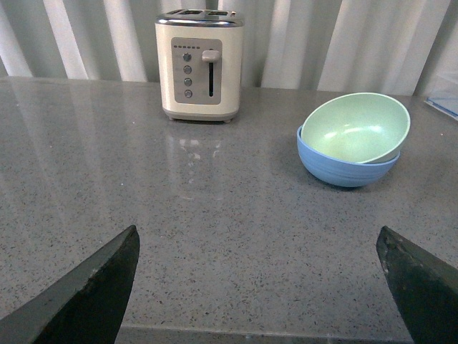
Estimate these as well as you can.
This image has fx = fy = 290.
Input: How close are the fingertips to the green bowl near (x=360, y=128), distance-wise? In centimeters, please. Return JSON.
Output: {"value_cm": 38.9}
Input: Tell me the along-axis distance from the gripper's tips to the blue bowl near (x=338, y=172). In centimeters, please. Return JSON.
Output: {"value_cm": 24.0}
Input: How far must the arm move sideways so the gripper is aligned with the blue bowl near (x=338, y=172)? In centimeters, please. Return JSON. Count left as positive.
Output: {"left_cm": -13.1}
